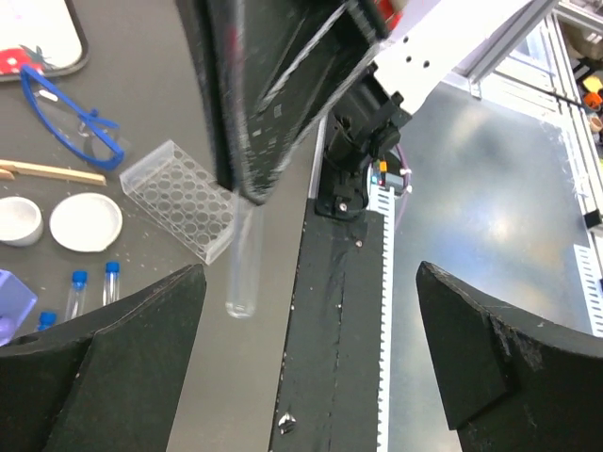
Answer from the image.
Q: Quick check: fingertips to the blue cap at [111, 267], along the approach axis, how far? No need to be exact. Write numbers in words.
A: Five inches
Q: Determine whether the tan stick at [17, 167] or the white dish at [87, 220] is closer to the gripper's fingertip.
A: The white dish
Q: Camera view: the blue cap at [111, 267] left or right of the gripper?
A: Left
